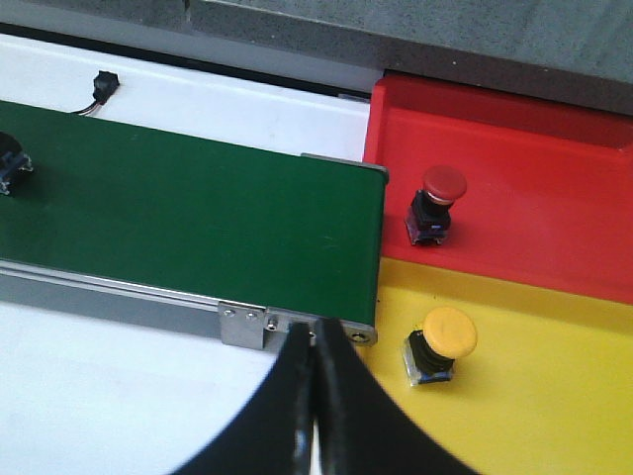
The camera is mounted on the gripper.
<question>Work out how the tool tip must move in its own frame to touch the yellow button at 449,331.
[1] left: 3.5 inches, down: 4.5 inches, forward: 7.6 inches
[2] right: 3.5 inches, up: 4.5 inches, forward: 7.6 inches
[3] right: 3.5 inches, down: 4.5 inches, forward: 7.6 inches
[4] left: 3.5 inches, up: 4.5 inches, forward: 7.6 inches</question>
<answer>[3] right: 3.5 inches, down: 4.5 inches, forward: 7.6 inches</answer>
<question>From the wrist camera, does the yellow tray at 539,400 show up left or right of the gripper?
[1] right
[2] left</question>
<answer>[1] right</answer>
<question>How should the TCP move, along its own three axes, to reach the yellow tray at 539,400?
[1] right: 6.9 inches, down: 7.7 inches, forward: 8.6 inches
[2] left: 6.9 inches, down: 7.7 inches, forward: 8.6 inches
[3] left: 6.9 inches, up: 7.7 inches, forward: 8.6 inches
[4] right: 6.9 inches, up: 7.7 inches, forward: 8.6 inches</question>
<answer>[1] right: 6.9 inches, down: 7.7 inches, forward: 8.6 inches</answer>
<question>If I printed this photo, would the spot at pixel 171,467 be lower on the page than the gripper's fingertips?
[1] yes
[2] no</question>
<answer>[1] yes</answer>
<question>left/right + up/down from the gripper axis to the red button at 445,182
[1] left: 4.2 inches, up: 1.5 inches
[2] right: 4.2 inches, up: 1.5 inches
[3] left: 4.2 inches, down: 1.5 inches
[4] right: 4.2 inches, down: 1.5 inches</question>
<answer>[4] right: 4.2 inches, down: 1.5 inches</answer>
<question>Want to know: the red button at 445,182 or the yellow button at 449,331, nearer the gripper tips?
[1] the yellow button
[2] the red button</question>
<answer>[1] the yellow button</answer>
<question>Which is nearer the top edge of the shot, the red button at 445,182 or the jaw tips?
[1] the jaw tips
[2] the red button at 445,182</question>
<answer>[2] the red button at 445,182</answer>
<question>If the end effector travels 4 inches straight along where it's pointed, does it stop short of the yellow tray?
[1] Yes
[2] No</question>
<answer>[1] Yes</answer>
